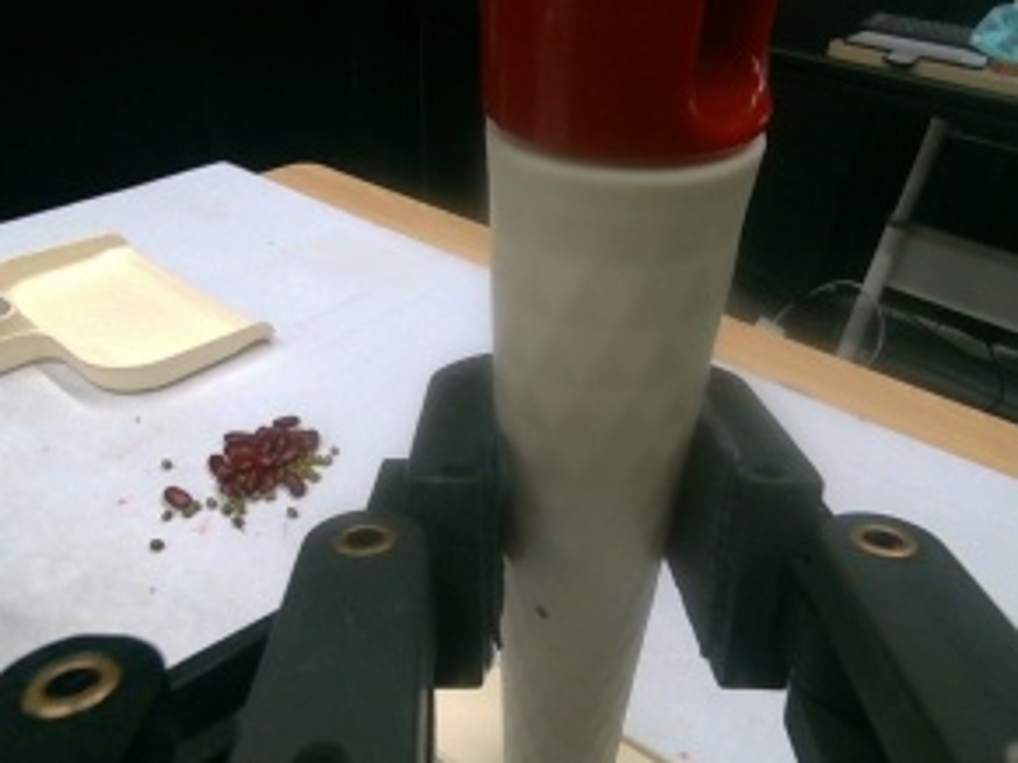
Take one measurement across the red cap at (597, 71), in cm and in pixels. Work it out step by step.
Actual size ≈ 2.2 cm
Edges: (484, 71), (764, 71)
Size in the image = 764 - 484 = 280 px
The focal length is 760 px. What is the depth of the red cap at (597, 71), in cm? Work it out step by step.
Distance = focal length × actual size / size in the image = 760 × 2.2 / 280 = 6.0 cm
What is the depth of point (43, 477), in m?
0.356
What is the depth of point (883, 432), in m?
0.443
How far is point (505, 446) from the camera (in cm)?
8.6
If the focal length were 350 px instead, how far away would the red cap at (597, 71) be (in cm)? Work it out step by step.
Distance = focal length × actual size / size in the image = 350 × 2.2 / 280 = 2.8 cm
